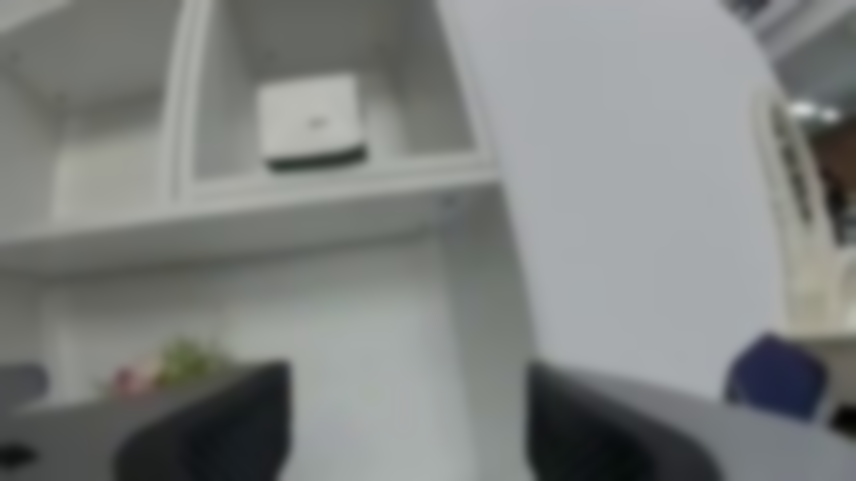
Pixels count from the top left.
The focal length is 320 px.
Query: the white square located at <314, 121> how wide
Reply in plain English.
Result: The estimated width of the white square located at <314, 121> is 8.7 cm.
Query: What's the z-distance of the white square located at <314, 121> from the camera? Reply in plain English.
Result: Along the camera's viewing axis, the white square located at <314, 121> is 25.2 cm out.
